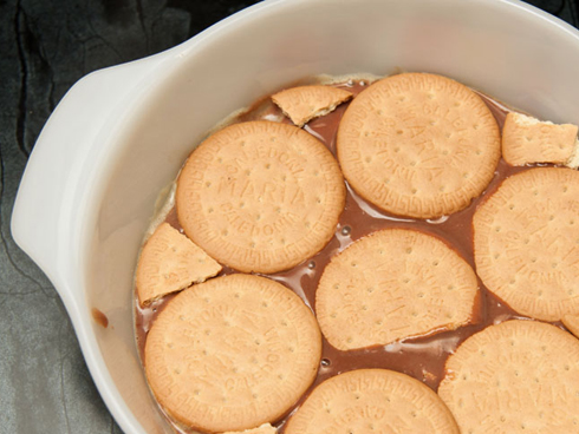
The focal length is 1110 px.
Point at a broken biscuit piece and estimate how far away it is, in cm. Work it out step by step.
Position in the image: (170, 264)
Edge pixels: (135, 281), (203, 250)
Span in pixels = sqrt((203 - 135)^2 + (281 - 250)^2) = 75 px
True span ≈ 2.8 cm
Depth = focal length * true span / span in pixels = 1110 * 2.8 / 75 = 41.4 cm
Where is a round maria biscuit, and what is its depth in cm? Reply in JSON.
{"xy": [525, 401], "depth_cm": 40.7}
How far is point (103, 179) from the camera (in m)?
0.389
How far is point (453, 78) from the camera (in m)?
0.451
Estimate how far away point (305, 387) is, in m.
0.407
